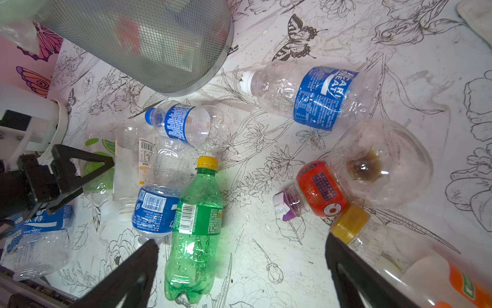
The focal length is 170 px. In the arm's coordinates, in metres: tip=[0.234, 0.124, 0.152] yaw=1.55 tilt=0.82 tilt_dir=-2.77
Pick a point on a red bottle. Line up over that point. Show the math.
Red bottle: pixel (317, 190)
Where the gripper would land: (285, 224)
Gap right in the image ≈ 0.041 m
Gap up in the image ≈ 0.035 m
Image right, in the arm's axes = (cos(yaw), sin(yaw)) = (cos(1.55), sin(1.55)) = (0.021, 1.000)
Image up, in the arm's axes = (-sin(yaw), cos(yaw)) = (-1.000, 0.021)
Move = gap right × image right + gap up × image up = 0.041 × (0.021, 1.000) + 0.035 × (-1.000, 0.021) = (-0.034, 0.042) m
New position = tip + move = (0.234, 0.124) + (-0.034, 0.042) = (0.200, 0.166) m
Distance to move = √((-0.034)² + 0.042²) = 0.054 m
Lined up already (within 0.02 m)? 0.054 ≥ 0.02, so no
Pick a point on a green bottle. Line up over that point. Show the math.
Green bottle: pixel (197, 226)
Where the gripper would land: (285, 224)
Gap right in the image ≈ -0.094 m
Gap up in the image ≈ -0.001 m
Image right, in the arm's axes = (cos(yaw), sin(yaw)) = (cos(1.55), sin(1.55)) = (0.021, 1.000)
Image up, in the arm's axes = (-sin(yaw), cos(yaw)) = (-1.000, 0.021)
Move = gap right × image right + gap up × image up = -0.094 × (0.021, 1.000) + (-0.001) × (-1.000, 0.021) = (-0.001, -0.094) m
New position = tip + move = (0.234, 0.124) + (-0.001, -0.094) = (0.233, 0.030) m
Distance to move = √((-0.001)² + (-0.094)²) = 0.094 m
Lined up already (within 0.02 m)? 0.094 ≥ 0.02, so no
